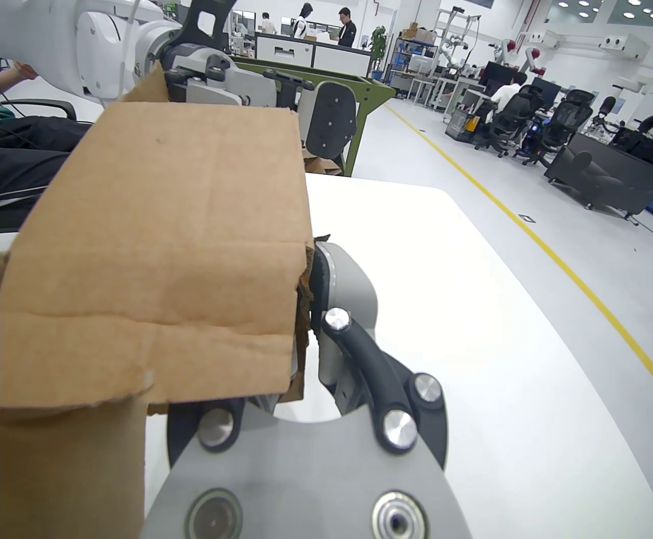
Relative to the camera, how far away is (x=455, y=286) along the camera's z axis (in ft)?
1.194

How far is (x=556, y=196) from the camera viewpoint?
107.76 inches

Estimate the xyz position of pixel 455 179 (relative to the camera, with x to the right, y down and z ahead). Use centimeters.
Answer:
(157.6, -89.0, 263.6)

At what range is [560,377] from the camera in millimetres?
266

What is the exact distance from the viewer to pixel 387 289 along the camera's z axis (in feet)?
1.132

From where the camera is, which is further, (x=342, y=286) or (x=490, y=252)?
(x=490, y=252)

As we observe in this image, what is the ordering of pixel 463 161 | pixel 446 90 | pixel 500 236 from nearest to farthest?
1. pixel 500 236
2. pixel 463 161
3. pixel 446 90

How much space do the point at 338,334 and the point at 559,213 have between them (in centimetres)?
348.0

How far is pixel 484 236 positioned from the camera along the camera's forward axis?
182.6cm

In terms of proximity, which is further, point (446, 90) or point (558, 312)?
point (446, 90)

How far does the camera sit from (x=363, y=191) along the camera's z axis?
0.557 meters

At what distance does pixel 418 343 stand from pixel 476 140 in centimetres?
489.4

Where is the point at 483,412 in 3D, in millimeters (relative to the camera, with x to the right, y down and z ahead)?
(173, 153, 233)

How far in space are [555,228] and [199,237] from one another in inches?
119.61

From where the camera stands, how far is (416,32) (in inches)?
197.71

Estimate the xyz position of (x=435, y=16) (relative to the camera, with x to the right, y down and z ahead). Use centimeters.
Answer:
(266.2, -525.9, 484.3)

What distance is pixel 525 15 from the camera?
4.416 m

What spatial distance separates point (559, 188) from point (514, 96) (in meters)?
1.342

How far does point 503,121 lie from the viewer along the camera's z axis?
10.486 ft

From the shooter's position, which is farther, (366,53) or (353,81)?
(366,53)

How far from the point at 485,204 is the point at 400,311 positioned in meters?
2.545

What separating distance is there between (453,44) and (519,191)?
4446 millimetres

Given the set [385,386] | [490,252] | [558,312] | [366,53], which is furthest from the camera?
[366,53]
